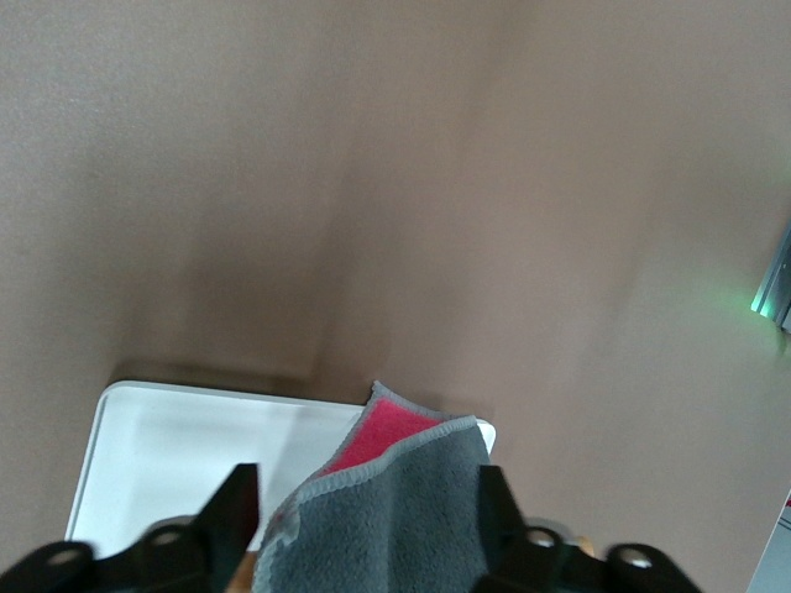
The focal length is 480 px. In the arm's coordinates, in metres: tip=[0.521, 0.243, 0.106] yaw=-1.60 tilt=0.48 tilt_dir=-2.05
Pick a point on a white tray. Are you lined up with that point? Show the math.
White tray: at (166, 444)
Where the gripper would land: (361, 471)
Offset right in the image ≈ -0.068 m
Offset up in the image ≈ -0.031 m, after correcting for the viewing angle (in raw pixels, the point is above the landing spot)
Image right, in the arm's axes = (cos(yaw), sin(yaw)) = (cos(-1.60), sin(-1.60)) = (-0.029, -1.000)
Image up, in the arm's axes = (-sin(yaw), cos(yaw)) = (1.000, -0.029)
Move = offset right × image right + offset up × image up = -0.068 × (-0.029, -1.000) + (-0.031) × (1.000, -0.029) = (-0.029, 0.069) m
Target = tip + move = (0.521, 0.243) + (-0.029, 0.069) = (0.492, 0.312) m
Length of the move = √((-0.029)² + 0.069²) = 0.075 m
Lined up (within 0.02 m)? 0.075 ≥ 0.02, so no
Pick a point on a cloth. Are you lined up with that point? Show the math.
Cloth: at (383, 521)
Where the gripper would land: (361, 471)
Offset right in the image ≈ 0.005 m
Offset up in the image ≈ -0.018 m
Image right, in the arm's axes = (cos(yaw), sin(yaw)) = (cos(-1.60), sin(-1.60)) = (-0.029, -1.000)
Image up, in the arm's axes = (-sin(yaw), cos(yaw)) = (1.000, -0.029)
Move = offset right × image right + offset up × image up = 0.005 × (-0.029, -1.000) + (-0.018) × (1.000, -0.029) = (-0.018, -0.004) m
Target = tip + move = (0.521, 0.243) + (-0.018, -0.004) = (0.503, 0.239) m
Length of the move = √((-0.018)² + (-0.004)²) = 0.018 m
Lined up (within 0.02 m)? 0.018 < 0.02, so yes
